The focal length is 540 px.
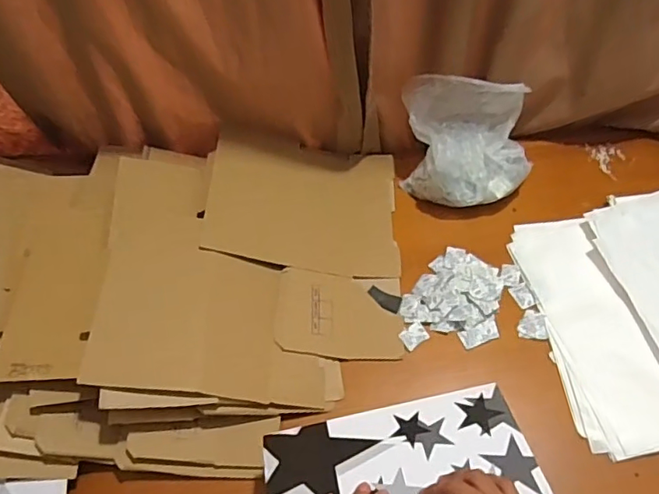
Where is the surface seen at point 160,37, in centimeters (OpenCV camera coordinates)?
(-22.9, -28.4, 74.9)

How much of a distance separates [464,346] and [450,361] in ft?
0.101

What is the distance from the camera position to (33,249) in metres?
0.797

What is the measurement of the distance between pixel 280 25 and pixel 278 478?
57.8 centimetres

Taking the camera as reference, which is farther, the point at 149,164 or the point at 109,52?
the point at 149,164

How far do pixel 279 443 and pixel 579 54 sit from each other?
0.731m

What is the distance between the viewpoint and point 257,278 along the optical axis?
31.36 inches

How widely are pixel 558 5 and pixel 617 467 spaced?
63.8 cm

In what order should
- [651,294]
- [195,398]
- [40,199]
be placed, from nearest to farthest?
[195,398] → [651,294] → [40,199]

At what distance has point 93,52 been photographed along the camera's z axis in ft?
2.548

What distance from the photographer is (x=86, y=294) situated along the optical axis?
0.740 metres

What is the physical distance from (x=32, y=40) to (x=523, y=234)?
787 millimetres

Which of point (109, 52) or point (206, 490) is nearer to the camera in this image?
point (206, 490)

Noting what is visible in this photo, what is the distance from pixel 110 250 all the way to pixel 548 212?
68.7cm

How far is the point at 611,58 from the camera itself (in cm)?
83.6

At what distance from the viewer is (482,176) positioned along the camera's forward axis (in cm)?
87.8

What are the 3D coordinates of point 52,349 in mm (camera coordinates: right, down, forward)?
(-351, 130, 690)

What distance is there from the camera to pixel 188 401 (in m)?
0.671

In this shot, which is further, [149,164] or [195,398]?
[149,164]

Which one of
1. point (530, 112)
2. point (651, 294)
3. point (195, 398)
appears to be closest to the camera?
point (195, 398)

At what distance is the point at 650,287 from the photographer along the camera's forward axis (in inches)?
30.53

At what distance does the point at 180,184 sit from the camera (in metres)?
0.862

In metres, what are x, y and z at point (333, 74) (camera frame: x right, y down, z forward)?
(0.007, -0.258, 0.818)
